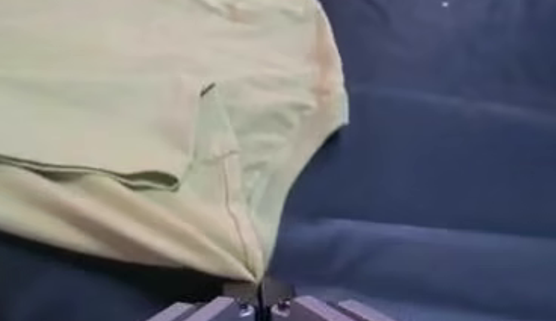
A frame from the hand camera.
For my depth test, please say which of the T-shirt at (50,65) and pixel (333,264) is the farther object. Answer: The T-shirt at (50,65)
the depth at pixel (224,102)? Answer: 29.6 centimetres
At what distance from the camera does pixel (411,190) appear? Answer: 30.1 centimetres
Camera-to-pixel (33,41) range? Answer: 32.6 centimetres
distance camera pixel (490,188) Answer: 31.1 centimetres
